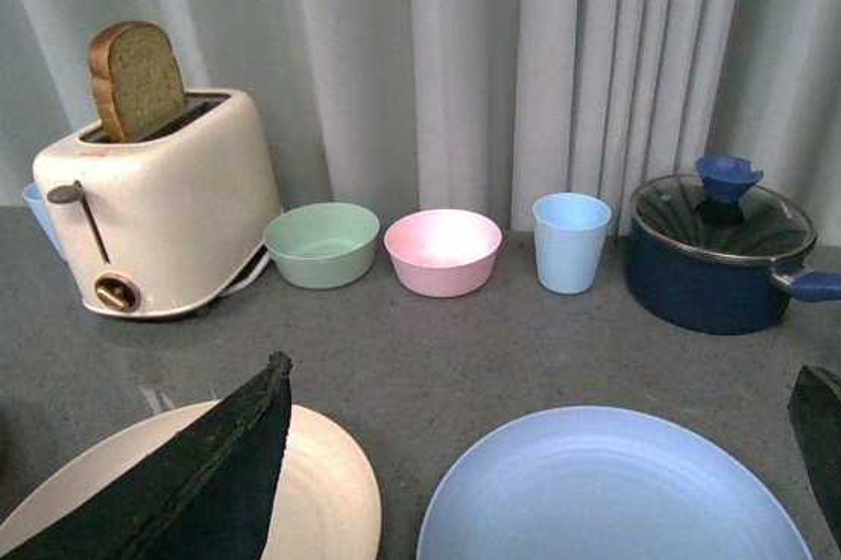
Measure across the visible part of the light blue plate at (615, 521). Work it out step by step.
Actual span ≈ 21.3 cm
Opposite edges: (428, 505), (781, 505)
Span in the image = 781 - 428 = 353 px
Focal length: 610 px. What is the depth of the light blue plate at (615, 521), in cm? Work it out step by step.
Depth = focal length × actual span / span in the image = 610 × 21.3 / 353 = 36.8 cm
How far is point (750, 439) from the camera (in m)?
0.448
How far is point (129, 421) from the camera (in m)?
0.456
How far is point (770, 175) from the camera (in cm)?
65.8
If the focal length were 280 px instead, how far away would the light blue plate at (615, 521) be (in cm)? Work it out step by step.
Depth = focal length × actual span / span in the image = 280 × 21.3 / 353 = 16.9 cm
